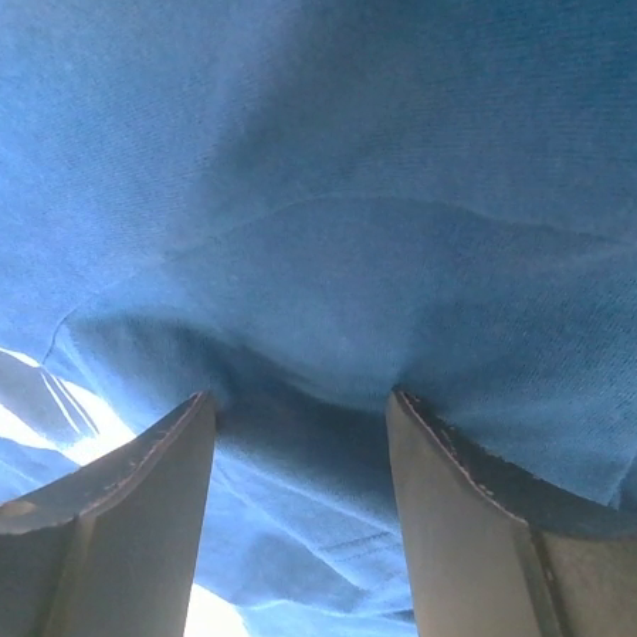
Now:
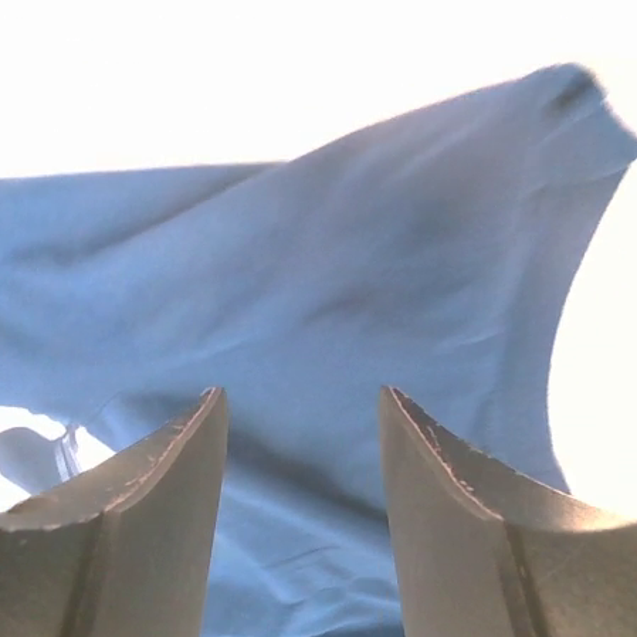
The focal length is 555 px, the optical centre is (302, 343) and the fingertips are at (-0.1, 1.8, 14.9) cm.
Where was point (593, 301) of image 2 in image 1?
out of view
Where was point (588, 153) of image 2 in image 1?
out of view
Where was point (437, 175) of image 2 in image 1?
out of view
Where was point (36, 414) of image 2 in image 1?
out of view
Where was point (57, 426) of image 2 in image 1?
[24, 355]
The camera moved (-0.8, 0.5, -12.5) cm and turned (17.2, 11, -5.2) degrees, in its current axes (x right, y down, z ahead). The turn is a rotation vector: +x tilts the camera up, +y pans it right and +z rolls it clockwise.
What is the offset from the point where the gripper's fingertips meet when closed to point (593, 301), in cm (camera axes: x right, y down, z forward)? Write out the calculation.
In image 1: out of view, so can't triangulate
Depth by eye ≈ 19.1 cm
Right of the camera = (x − centre x) × depth ÷ focal length = (593 − 302) × 19.1 ÷ 555 = 10.0 cm
Down from the camera = (y − centre y) × depth ÷ focal length = (301 − 343) × 19.1 ÷ 555 = -1.4 cm
From the fingertips = (right, down, depth) − fingertips = (10.0, -1.4, 19.1) − (-0.1, 1.8, 14.9) = (10.1, -3.2, 4.2) cm
Between the fingers? no
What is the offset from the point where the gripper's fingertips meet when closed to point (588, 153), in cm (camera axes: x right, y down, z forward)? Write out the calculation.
In image 1: out of view, so can't triangulate
Depth by eye ≈ 17.3 cm
Right of the camera = (x − centre x) × depth ÷ focal length = (588 − 302) × 17.3 ÷ 555 = 8.9 cm
Down from the camera = (y − centre y) × depth ÷ focal length = (153 − 343) × 17.3 ÷ 555 = -5.9 cm
From the fingertips = (right, down, depth) − fingertips = (8.9, -5.9, 17.3) − (-0.1, 1.8, 14.9) = (9.0, -7.7, 2.4) cm
Between the fingers? no
